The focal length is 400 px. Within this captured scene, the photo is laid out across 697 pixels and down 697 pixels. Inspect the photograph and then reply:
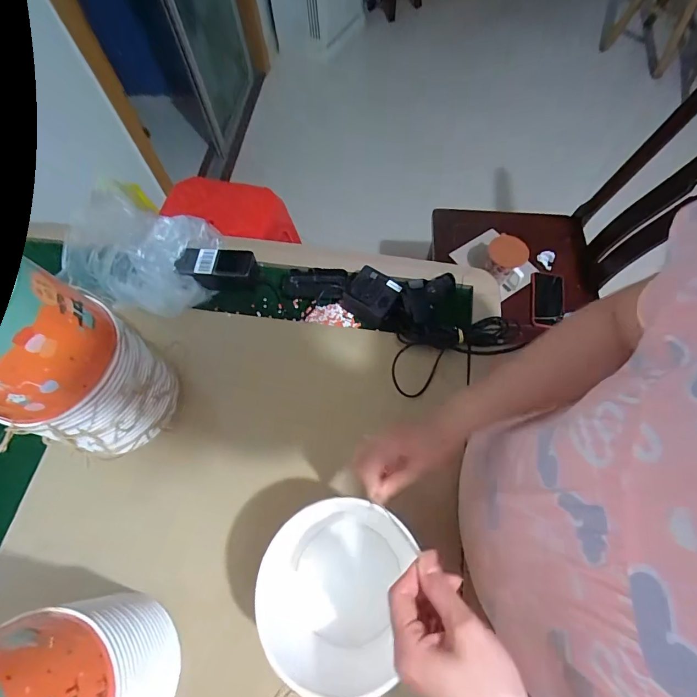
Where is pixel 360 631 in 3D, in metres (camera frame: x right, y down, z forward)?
(0.014, 0.338, 0.477)

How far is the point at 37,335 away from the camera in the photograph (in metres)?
0.37

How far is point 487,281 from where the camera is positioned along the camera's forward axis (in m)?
0.68

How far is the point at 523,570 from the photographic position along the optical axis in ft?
1.08

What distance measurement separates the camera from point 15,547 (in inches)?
20.07

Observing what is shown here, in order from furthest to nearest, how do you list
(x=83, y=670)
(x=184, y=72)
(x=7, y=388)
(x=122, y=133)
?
1. (x=184, y=72)
2. (x=122, y=133)
3. (x=7, y=388)
4. (x=83, y=670)

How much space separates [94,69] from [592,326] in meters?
1.38

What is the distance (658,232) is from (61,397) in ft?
3.71

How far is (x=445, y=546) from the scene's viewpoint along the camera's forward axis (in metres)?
0.50

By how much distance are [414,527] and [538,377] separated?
24.5cm

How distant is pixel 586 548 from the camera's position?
26.8 cm

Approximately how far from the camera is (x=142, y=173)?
4.413ft

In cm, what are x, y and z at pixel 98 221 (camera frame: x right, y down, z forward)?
(-46.1, -23.4, 73.5)

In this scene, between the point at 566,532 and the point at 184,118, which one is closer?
the point at 566,532

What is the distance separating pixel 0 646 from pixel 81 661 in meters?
0.07

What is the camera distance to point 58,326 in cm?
38.7

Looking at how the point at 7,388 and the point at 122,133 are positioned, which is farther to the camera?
the point at 122,133

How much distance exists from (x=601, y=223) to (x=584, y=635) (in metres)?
1.17

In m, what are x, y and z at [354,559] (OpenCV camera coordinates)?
(0.008, 0.266, 0.503)

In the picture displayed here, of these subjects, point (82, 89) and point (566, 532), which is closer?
point (566, 532)

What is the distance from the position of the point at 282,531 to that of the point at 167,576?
29.6 centimetres

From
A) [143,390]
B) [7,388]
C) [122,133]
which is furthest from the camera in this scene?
[122,133]

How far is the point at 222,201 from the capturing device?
1059 millimetres
